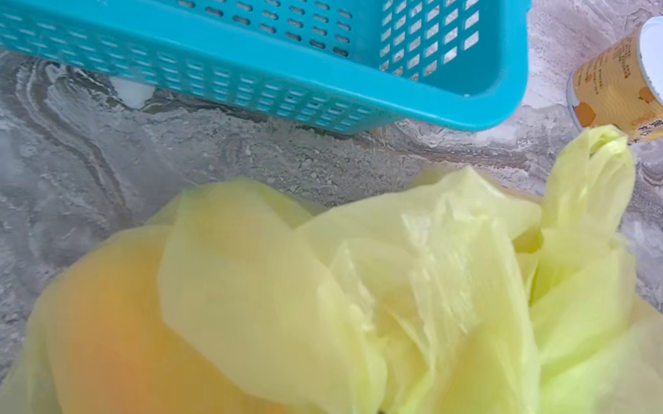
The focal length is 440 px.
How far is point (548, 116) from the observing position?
31.4 cm

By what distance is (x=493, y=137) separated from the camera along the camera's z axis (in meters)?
0.294

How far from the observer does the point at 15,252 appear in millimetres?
202

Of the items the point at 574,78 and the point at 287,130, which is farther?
the point at 574,78

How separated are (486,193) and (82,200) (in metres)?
0.184

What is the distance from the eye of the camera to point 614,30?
0.361 metres

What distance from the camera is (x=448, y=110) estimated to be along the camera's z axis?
0.513ft

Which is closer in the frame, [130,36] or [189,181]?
[130,36]

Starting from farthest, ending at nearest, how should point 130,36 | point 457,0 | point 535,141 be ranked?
point 535,141 > point 457,0 > point 130,36

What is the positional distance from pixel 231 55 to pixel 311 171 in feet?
0.382

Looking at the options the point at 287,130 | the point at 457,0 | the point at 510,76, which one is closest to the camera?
the point at 510,76

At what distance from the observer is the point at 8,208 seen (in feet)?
0.673

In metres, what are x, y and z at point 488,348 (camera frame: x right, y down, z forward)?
(0.036, 0.030, 0.099)

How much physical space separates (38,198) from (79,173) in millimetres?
19

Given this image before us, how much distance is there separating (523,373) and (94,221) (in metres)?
0.193

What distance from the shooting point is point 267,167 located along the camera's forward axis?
0.798 feet

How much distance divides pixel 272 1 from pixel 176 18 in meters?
0.145

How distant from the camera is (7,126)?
0.212m

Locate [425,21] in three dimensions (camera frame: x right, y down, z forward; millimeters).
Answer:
(51, -94, 229)

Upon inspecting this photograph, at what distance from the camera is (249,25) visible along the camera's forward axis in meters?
0.254

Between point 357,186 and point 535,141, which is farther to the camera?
point 535,141

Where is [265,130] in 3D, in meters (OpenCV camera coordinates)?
(-0.036, -0.041, 0.248)

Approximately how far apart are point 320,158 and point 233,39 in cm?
11.9
